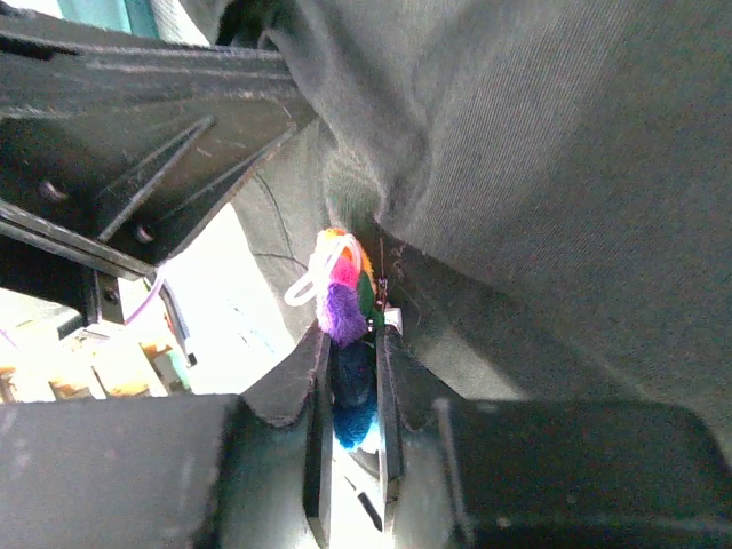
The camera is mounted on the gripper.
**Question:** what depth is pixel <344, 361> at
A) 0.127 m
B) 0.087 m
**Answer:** A

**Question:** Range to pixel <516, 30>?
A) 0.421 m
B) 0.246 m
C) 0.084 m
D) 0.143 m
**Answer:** C

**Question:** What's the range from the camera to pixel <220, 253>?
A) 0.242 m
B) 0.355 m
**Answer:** B

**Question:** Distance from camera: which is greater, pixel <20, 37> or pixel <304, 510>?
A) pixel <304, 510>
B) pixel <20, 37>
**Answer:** B

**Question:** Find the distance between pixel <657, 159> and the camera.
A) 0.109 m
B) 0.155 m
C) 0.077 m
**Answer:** C

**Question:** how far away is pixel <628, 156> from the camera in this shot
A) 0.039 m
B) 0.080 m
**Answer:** B

